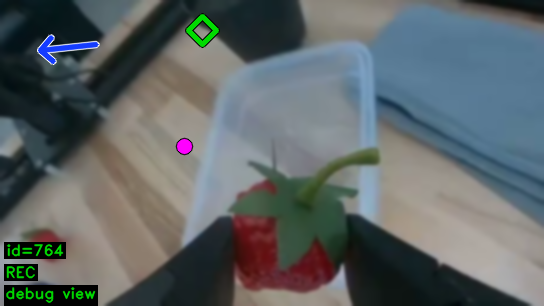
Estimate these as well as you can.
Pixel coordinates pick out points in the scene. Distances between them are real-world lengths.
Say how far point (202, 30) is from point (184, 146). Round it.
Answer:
Best guess: 20 cm.
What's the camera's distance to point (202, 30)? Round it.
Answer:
Approximately 54 cm.
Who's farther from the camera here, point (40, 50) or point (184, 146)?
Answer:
Probably point (40, 50).
